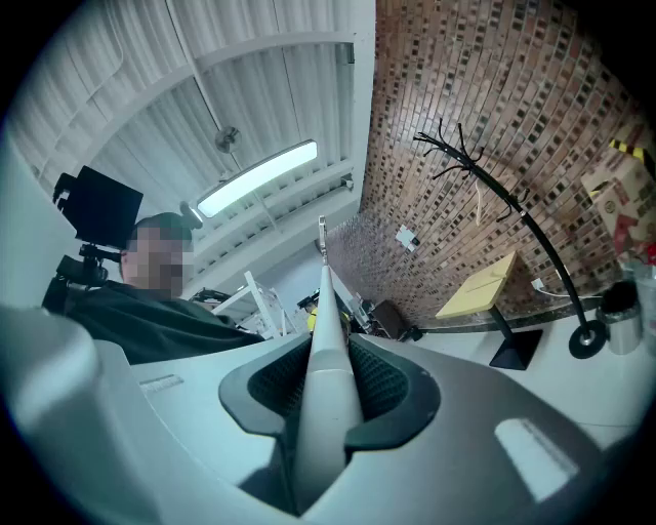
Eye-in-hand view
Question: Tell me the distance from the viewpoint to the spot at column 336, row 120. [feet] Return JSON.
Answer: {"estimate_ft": 5}

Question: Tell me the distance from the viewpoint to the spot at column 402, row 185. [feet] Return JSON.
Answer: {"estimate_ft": 5}

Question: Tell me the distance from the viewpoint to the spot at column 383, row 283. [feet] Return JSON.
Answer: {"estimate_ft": 11}

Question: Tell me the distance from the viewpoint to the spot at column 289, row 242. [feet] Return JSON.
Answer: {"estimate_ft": 7}

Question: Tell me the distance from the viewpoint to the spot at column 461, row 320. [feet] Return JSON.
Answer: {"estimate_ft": 5}

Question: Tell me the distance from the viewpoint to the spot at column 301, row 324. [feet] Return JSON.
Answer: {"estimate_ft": 8}

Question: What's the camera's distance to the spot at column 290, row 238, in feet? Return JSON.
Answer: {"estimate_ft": 7}

